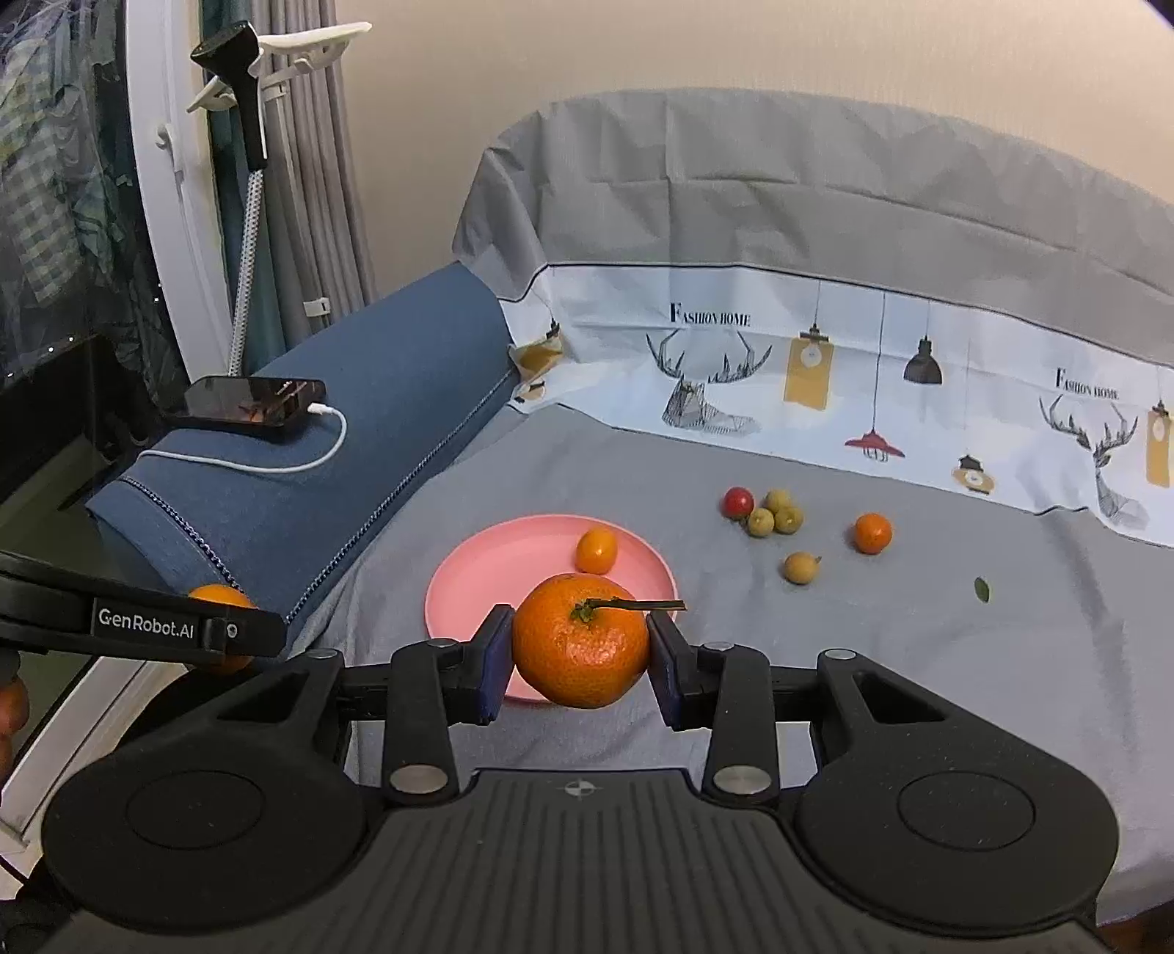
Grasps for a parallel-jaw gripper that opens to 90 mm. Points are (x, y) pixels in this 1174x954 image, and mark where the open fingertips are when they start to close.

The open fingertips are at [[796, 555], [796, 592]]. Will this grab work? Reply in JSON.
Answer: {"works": true}

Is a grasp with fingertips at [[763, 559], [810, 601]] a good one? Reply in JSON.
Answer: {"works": false, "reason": "slips"}

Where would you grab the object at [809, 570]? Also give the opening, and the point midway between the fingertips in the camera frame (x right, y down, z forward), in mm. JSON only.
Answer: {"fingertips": [[762, 567], [837, 572]], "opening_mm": 71, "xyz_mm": [193, 68, 457]}

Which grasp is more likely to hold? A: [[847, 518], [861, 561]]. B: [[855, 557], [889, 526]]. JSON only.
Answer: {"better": "B", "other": "slips"}

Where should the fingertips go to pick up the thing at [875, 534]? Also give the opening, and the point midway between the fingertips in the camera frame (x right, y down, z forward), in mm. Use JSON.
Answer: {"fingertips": [[850, 522], [893, 553]], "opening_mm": 56, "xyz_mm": [279, 43, 477]}

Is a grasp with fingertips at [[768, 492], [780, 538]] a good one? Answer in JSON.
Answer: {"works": true}

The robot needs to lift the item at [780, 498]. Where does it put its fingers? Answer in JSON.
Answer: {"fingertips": [[757, 489], [793, 544]]}

